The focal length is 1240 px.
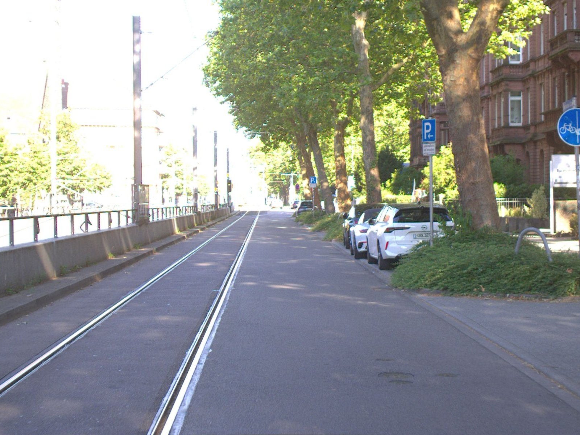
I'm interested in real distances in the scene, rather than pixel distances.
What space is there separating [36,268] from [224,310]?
3.82m

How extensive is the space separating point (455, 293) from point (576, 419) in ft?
35.2

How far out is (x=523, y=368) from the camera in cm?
1135

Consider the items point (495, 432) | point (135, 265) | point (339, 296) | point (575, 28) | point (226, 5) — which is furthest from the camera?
point (575, 28)

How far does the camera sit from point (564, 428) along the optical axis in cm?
853

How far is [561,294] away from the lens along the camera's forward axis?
17.9m

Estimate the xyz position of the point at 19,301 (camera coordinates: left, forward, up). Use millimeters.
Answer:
(3566, 16367, -1099)

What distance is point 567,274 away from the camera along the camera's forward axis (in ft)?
59.4

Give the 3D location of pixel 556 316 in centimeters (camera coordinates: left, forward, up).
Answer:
(-334, 1563, -123)

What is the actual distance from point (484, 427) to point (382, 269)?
1819cm

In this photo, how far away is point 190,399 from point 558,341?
5.21 meters

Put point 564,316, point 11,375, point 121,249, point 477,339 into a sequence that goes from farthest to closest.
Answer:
point 121,249 → point 564,316 → point 477,339 → point 11,375

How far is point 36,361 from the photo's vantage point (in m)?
11.5

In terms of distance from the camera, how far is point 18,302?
16.2 meters

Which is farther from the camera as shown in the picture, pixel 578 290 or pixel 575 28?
pixel 575 28

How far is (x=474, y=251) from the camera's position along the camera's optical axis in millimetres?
20313

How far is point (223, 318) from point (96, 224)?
11.7m

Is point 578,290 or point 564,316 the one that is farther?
point 578,290

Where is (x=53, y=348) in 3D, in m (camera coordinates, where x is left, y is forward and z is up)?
(2.39, 12.50, -1.31)

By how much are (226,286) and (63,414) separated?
12.5 meters

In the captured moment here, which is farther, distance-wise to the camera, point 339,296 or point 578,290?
point 339,296

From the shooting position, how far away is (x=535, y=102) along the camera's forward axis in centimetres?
7528

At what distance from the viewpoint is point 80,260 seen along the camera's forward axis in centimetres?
2357
